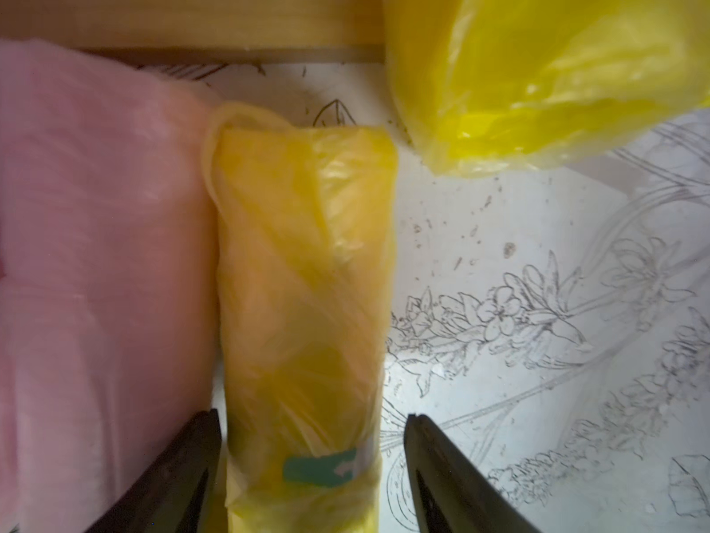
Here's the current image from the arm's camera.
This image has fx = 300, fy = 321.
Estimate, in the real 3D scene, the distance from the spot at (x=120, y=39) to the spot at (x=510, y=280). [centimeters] Around 16.8cm.
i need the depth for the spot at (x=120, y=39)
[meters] Around 0.083m.
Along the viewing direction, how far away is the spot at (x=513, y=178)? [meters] Around 0.134m.
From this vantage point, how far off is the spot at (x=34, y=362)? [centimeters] Around 6.5cm.
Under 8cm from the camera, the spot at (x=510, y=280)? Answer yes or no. No.
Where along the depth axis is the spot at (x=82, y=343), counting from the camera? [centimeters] Around 6.5cm.
